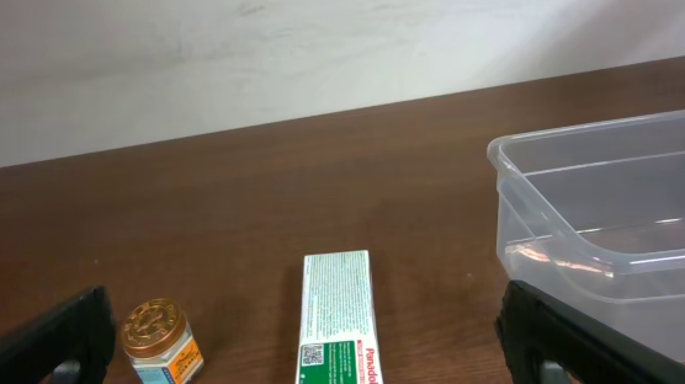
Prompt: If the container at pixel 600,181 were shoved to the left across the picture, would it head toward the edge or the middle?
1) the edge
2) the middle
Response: 2)

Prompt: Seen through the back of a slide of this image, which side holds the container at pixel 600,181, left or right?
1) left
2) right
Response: 1)

